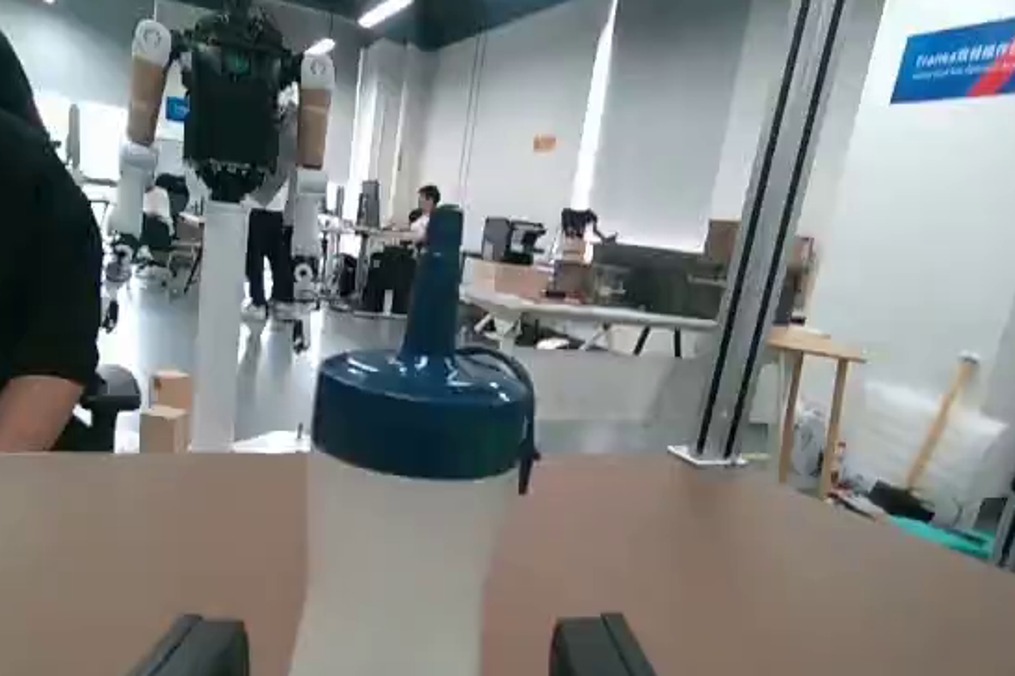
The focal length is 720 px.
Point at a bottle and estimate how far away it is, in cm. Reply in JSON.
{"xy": [421, 457], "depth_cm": 16.0}
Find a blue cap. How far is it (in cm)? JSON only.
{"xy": [426, 411], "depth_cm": 15.8}
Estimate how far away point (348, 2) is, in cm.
640.7
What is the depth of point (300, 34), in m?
6.449
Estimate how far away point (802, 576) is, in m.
0.485
